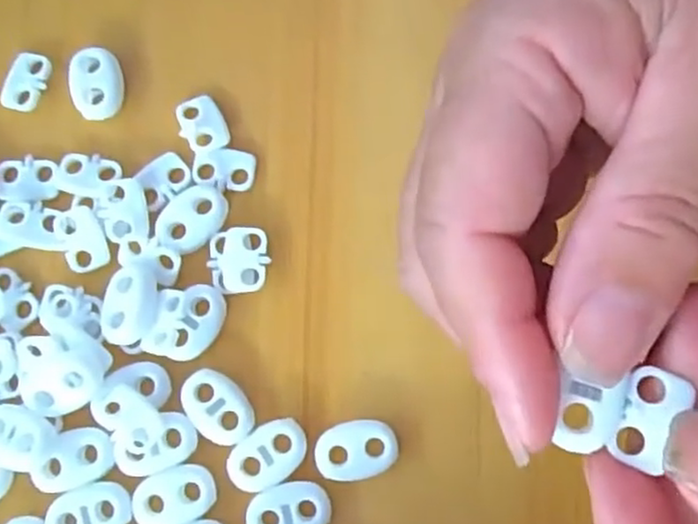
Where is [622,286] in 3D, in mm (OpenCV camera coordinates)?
(46, 4, 118)

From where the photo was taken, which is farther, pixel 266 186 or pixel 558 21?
pixel 266 186

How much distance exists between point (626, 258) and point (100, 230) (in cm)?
14.6

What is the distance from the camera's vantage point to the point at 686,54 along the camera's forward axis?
11.7 centimetres

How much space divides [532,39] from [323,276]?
0.106 meters

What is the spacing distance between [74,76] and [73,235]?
0.048m

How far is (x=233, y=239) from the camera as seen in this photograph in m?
0.202

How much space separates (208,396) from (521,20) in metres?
0.129

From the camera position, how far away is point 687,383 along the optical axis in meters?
0.127

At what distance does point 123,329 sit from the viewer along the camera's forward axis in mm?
192

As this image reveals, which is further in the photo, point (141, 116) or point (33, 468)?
point (141, 116)

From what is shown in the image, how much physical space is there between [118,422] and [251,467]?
1.49 inches

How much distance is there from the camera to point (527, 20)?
118 millimetres

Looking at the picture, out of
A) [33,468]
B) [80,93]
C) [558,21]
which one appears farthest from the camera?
[80,93]

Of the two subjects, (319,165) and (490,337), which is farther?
(319,165)

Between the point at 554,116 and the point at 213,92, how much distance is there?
0.414 feet

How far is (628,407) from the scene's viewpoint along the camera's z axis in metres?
0.129

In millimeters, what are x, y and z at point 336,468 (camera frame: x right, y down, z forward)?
(-3, 56, 191)

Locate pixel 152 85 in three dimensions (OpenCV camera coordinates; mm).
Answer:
(-60, -54, 214)

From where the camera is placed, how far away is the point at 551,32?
117 mm

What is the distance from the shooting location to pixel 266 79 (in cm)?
22.0

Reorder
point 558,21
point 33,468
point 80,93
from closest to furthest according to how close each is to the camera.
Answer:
point 558,21 < point 33,468 < point 80,93

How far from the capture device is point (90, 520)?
18.9 centimetres
